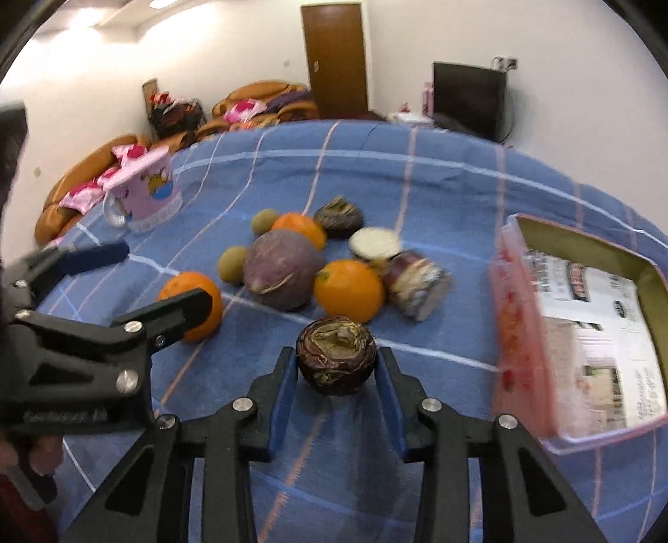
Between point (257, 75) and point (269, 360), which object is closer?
point (269, 360)

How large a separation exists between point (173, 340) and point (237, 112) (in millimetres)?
3480

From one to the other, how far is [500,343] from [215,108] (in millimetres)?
4114

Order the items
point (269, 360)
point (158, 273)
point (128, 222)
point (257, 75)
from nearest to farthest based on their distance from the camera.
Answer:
1. point (269, 360)
2. point (158, 273)
3. point (128, 222)
4. point (257, 75)

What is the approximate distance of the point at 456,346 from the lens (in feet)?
0.444

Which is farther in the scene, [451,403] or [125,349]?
[451,403]

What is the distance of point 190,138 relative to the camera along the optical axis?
2.725 meters

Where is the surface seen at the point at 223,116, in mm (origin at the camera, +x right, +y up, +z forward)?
(-1450, 2070, 2814)

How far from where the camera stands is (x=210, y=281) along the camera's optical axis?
0.155m

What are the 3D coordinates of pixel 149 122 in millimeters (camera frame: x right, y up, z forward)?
(-2891, 2402, 2880)

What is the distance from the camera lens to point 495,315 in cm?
14.6

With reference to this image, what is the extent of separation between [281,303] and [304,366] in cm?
4.8

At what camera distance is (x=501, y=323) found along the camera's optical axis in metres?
0.133

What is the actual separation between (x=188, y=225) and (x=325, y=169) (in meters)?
0.160

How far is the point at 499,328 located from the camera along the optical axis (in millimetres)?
135

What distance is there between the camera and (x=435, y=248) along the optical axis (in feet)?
0.643

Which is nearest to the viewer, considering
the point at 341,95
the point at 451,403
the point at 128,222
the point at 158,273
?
the point at 451,403

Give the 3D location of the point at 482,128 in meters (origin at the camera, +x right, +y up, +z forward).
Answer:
(0.841, 0.829, 1.165)

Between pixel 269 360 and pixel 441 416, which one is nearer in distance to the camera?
pixel 441 416

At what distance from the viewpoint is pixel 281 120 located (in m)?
2.717

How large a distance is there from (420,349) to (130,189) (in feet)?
1.078

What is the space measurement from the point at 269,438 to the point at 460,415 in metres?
0.057

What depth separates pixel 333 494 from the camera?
8.5cm
